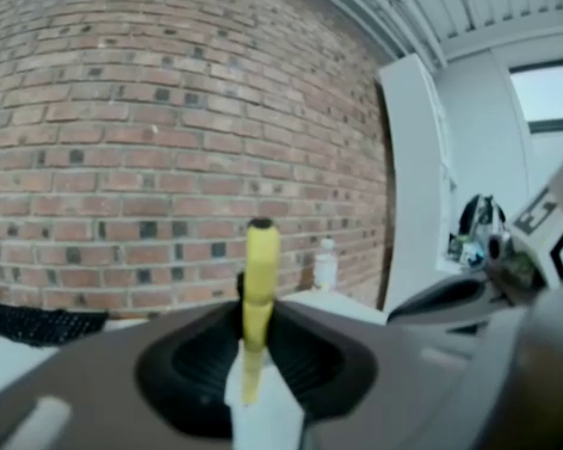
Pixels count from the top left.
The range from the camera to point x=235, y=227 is 47.2 centimetres.
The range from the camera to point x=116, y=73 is 23.7 centimetres.
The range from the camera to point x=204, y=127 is 39.4 centimetres.
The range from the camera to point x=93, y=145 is 24.4 centimetres.
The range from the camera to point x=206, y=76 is 37.6 centimetres.
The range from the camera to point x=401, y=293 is 88.8 centimetres.
